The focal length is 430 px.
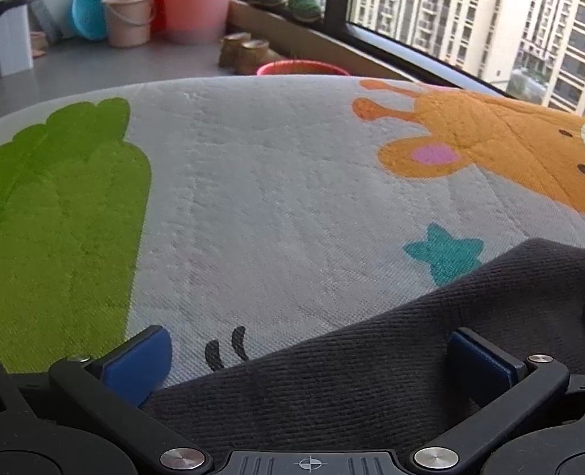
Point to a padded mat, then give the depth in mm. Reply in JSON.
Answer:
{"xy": [261, 195], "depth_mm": 225}

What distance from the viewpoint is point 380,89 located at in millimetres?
324

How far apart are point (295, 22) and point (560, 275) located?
6.097 ft

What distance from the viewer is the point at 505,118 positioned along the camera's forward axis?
324mm

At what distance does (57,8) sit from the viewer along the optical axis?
203.0 cm

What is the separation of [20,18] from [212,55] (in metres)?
1.05

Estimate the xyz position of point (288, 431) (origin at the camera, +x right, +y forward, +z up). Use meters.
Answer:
(-0.002, 0.123, -0.060)

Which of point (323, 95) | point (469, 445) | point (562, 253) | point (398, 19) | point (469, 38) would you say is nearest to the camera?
point (469, 445)

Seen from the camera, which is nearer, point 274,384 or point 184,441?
point 184,441

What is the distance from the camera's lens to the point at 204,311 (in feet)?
0.56

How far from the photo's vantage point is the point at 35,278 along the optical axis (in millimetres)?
169

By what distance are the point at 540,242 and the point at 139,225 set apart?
0.639 ft

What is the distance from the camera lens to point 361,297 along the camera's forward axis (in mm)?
181

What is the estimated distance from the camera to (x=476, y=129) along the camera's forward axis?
30.0 centimetres

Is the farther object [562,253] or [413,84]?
[413,84]

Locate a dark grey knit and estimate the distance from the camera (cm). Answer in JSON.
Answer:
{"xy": [365, 368], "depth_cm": 13.8}

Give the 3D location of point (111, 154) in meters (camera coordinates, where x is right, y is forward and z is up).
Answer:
(-0.109, 0.241, 0.050)

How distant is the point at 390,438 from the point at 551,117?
13.99 inches

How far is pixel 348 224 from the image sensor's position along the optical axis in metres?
0.21
